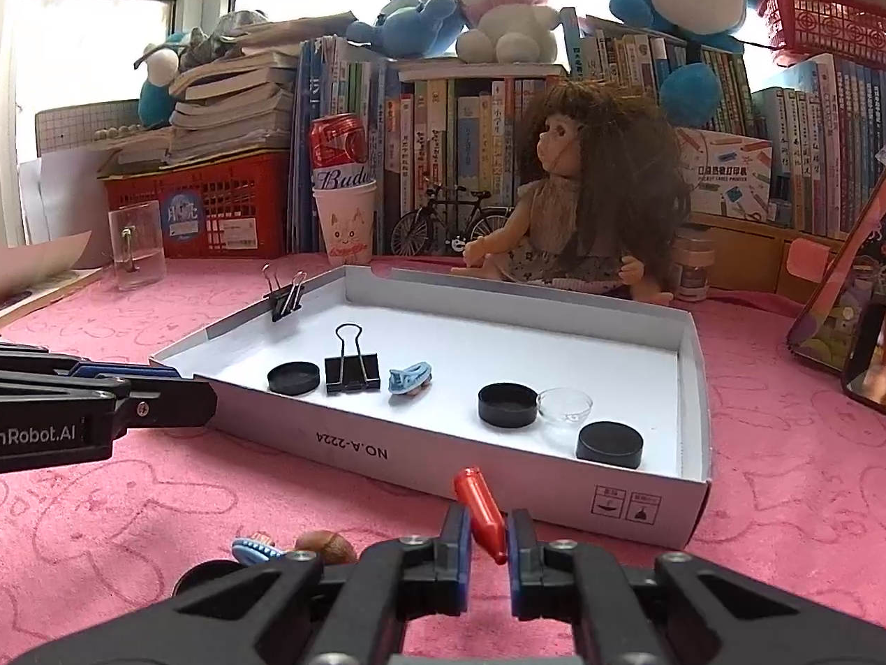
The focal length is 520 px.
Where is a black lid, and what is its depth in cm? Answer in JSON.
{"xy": [604, 441], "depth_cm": 25.2}
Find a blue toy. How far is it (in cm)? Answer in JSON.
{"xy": [417, 24], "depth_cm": 54.9}
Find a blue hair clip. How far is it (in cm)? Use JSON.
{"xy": [406, 381], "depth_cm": 29.6}
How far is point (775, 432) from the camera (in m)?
0.284
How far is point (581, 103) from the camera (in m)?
0.421
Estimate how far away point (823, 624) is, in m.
0.057
